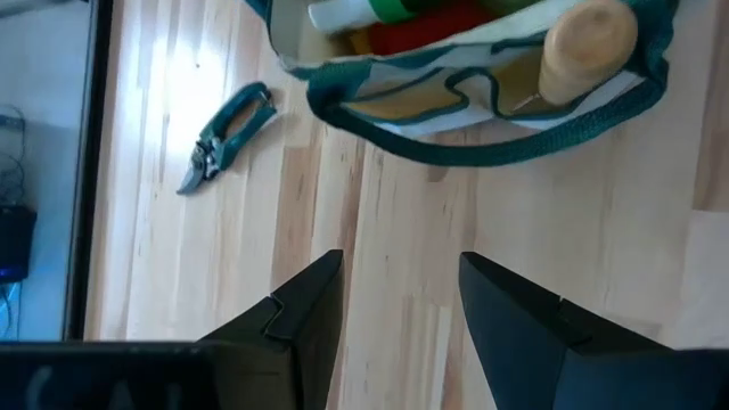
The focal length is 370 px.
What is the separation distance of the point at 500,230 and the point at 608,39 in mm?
199

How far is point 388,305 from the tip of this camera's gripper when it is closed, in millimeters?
199

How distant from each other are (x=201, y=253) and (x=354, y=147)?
0.705 ft

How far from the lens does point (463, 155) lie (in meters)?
0.17

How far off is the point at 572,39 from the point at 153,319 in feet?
1.62

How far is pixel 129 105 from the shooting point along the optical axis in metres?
0.47

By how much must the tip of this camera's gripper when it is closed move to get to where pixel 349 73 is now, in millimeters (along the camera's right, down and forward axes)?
(-18, -76, 46)

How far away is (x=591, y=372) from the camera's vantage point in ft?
0.17

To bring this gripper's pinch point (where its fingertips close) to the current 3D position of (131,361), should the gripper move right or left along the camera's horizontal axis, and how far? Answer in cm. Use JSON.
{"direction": "left", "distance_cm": 3.3}

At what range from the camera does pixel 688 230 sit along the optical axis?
0.21 meters

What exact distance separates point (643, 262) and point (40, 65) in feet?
10.74

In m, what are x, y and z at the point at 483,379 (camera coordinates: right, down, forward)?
(0.084, 0.124, 0.263)

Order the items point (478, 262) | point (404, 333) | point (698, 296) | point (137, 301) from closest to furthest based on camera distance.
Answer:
point (478, 262)
point (698, 296)
point (404, 333)
point (137, 301)

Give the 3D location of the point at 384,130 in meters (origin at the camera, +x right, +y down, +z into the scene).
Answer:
(0.009, -0.038, 0.180)

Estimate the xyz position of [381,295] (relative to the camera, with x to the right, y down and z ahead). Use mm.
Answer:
(12, 72, 302)

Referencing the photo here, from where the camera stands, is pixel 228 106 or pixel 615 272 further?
pixel 228 106

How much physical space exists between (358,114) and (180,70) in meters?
0.34

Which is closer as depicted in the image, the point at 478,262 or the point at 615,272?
the point at 478,262

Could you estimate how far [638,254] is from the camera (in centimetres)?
22.4

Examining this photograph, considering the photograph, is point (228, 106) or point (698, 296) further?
point (228, 106)

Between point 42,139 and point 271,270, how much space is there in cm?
282.4

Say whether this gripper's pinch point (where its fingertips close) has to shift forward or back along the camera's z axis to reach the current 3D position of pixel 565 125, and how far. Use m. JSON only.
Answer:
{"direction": "forward", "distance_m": 0.043}

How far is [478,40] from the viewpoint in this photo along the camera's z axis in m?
0.14

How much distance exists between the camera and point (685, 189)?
0.705 feet

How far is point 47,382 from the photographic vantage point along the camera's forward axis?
0.04 metres

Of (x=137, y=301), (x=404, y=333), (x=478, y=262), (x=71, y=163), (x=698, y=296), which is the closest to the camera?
(x=478, y=262)

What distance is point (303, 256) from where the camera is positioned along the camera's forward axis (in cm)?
33.9
